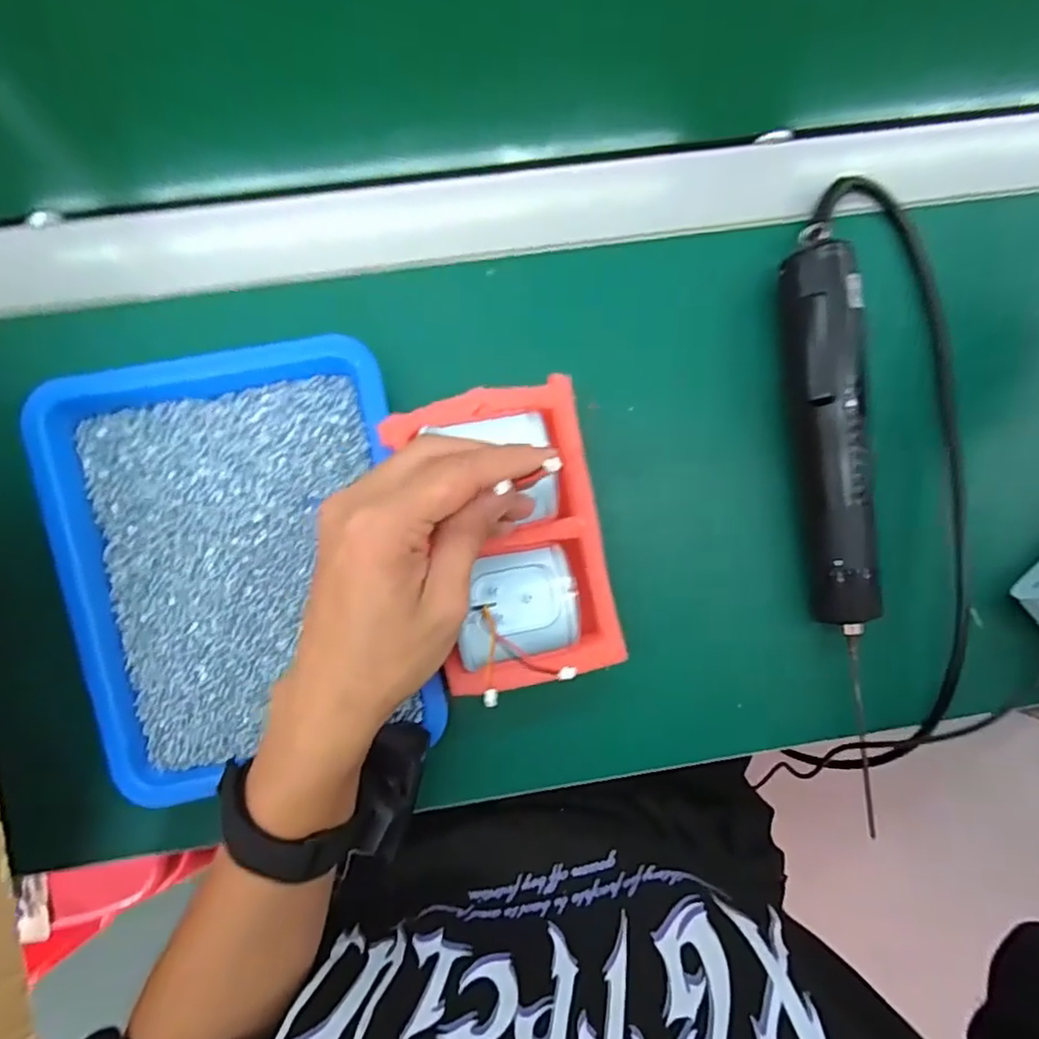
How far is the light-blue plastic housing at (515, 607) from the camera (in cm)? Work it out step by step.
Edges: (560, 547), (467, 670)
Physical size ≈ 7.4 cm
Size in pixels = √((560 - 467)² + (670 - 547)²) = 154 px
Focal length ≈ 650 px
Depth = focal length · physical size / size in pixels = 650 · 7.4 / 154 = 31.2 cm
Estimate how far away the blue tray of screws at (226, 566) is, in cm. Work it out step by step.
Edges: (200, 354), (197, 802)
Physical size ≈ 23.4 cm
Size in pixels = √((200 - 197)² + (802 - 354)²) = 448 px
Depth = focal length · physical size / size in pixels = 650 · 23.4 / 448 = 34.0 cm
